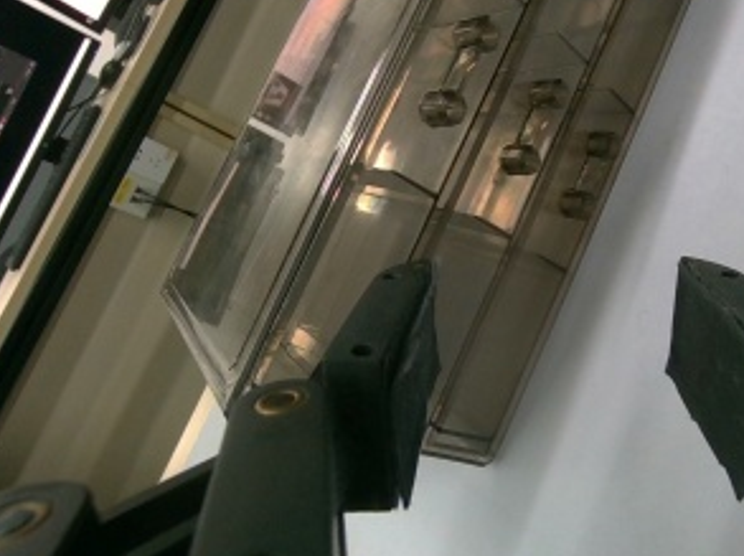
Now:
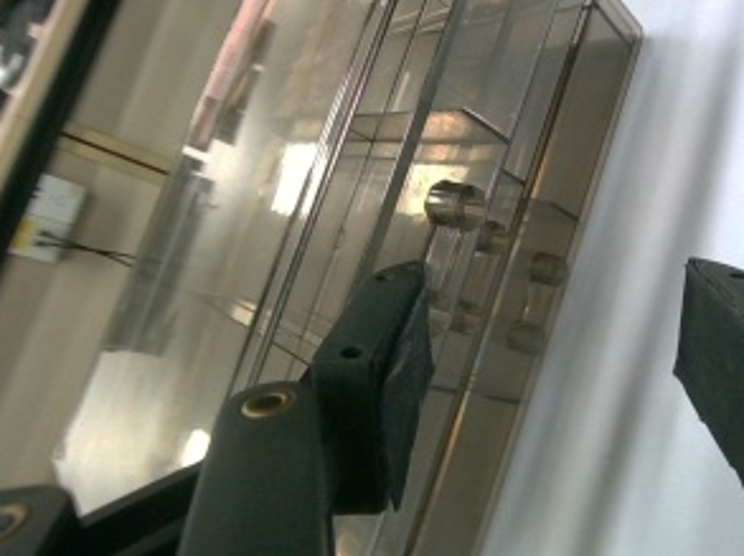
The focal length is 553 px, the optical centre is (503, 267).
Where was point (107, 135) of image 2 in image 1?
[202, 107]
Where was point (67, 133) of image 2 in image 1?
[168, 102]
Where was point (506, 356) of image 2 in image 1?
[556, 223]
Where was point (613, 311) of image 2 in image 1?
[660, 188]
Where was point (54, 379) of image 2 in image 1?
[134, 326]
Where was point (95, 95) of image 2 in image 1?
[195, 69]
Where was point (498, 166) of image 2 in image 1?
[566, 38]
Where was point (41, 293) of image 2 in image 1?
[132, 245]
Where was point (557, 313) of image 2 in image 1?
[607, 195]
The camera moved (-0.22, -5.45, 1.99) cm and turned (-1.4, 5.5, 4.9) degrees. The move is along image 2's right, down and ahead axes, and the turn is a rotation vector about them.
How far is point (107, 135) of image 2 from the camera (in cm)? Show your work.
Match in image 1: (202, 107)
Lens distortion: small
Without the rotation = (202, 107) rotated by (1.4, -5.5, -4.9) degrees = (112, 112)
Parallax in y = 112 − 135 = -23 px
Pixels from centre = 112 − 267 = -155 px
Depth = (focal length × move down − pixels from centre × move ahead) ÷ parallax = (553 × (-5.45) − (-155) × 1.99) ÷ (-23) = (-3013.85 − (-308.45)) ÷ (-23) = -2705.4 ÷ (-23) = 117.6 cm
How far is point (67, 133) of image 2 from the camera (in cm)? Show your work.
Match in image 1: (168, 102)
Lens distortion: small
Without the rotation = (168, 102) rotated by (1.4, -5.5, -4.9) degrees = (73, 109)
Parallax in y = 109 − 133 = -24 px
Pixels from centre = 109 − 267 = -158 px
Depth = (focal length × move down − pixels from centre × move ahead) ÷ parallax = (553 × (-5.45) − (-158) × 1.99) ÷ (-24) = (-3013.85 − (-314.42)) ÷ (-24) = -2699.43 ÷ (-24) = 112.5 cm
